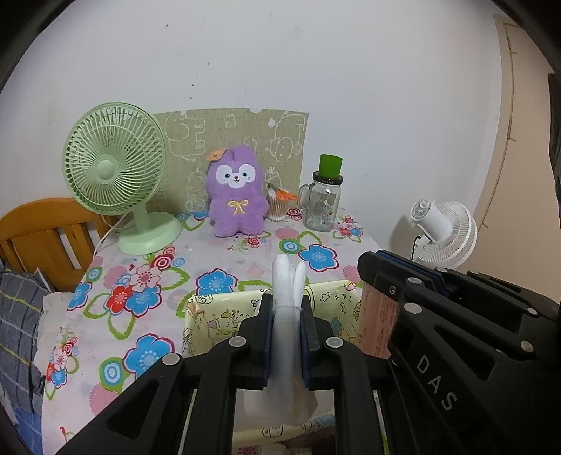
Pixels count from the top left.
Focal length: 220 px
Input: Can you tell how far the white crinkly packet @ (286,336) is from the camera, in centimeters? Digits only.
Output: 9.2
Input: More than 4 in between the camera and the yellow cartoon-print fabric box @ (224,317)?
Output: Yes.
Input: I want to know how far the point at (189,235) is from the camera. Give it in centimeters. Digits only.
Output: 47.9
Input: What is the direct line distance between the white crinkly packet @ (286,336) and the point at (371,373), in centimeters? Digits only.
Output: 4.2
